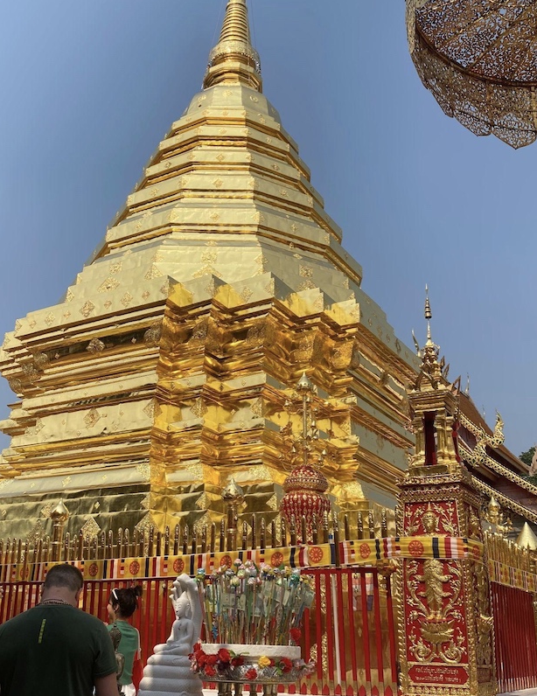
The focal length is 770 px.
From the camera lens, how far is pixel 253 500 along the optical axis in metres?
8.76

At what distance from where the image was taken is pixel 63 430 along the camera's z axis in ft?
33.9

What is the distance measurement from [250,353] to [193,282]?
49.2 inches

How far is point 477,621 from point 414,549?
20.7 inches

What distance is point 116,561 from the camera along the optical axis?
6.28m

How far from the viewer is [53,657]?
8.33 ft

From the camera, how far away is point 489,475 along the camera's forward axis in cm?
1895

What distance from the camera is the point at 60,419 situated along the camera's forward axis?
10.5 m

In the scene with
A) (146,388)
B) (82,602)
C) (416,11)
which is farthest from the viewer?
(146,388)

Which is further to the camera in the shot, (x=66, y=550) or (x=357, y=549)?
(x=66, y=550)

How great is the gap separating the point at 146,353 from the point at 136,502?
2177 mm

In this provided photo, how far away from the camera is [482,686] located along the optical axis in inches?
174

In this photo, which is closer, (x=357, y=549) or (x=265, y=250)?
(x=357, y=549)

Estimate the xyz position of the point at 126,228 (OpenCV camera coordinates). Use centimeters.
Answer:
(-236, -198, 1276)

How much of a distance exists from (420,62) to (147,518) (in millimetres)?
6068

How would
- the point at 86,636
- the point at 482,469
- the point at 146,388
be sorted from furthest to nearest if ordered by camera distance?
1. the point at 482,469
2. the point at 146,388
3. the point at 86,636

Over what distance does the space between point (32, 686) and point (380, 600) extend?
2.86 m

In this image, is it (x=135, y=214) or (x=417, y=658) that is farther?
(x=135, y=214)

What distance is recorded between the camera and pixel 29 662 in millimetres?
2537

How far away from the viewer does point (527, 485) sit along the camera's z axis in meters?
18.4

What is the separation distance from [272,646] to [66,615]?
1370mm

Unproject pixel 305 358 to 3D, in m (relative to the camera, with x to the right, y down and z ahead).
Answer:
(0.50, 0.13, 10.46)

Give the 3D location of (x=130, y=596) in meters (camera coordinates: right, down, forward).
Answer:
(-0.81, 1.47, 4.59)
